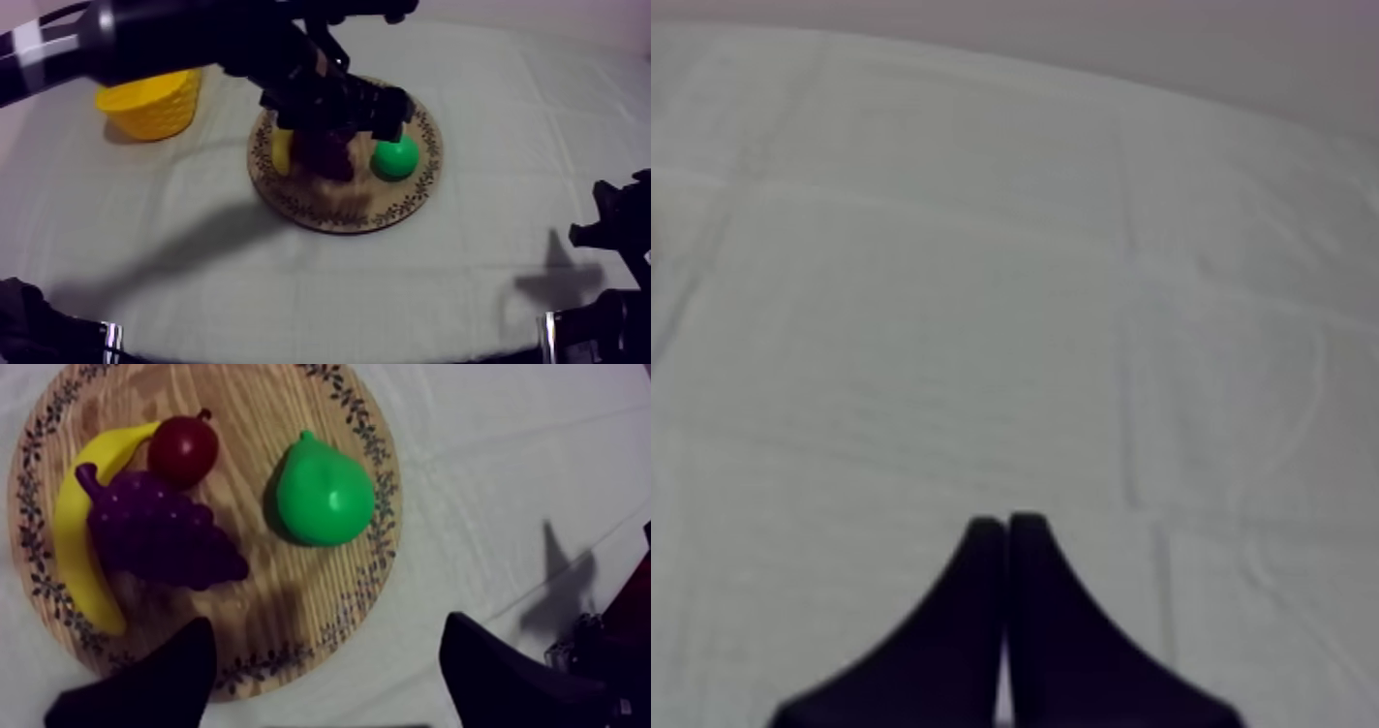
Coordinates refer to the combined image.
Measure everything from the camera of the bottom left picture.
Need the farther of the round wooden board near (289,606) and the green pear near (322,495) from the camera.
the round wooden board
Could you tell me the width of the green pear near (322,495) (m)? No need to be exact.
0.07 m
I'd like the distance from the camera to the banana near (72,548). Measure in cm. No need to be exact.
21 cm
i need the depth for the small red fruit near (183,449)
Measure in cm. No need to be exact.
23 cm
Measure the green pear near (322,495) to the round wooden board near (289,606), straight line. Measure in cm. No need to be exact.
10 cm
